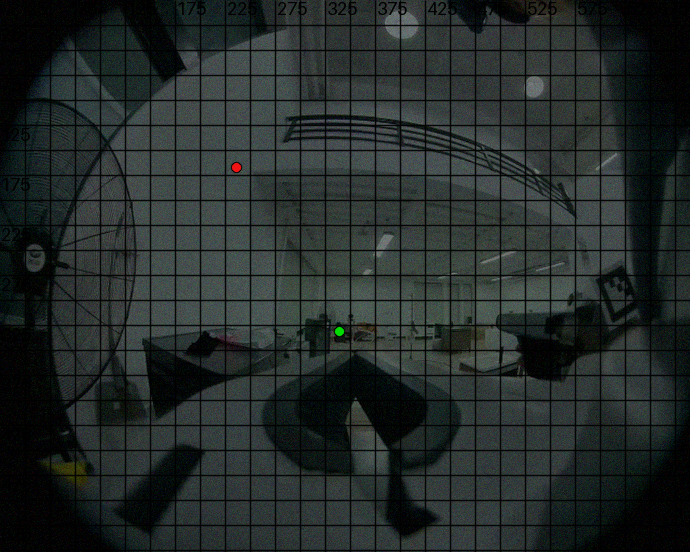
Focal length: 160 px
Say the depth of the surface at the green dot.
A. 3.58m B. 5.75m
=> B
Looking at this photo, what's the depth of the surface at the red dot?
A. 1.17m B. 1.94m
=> A
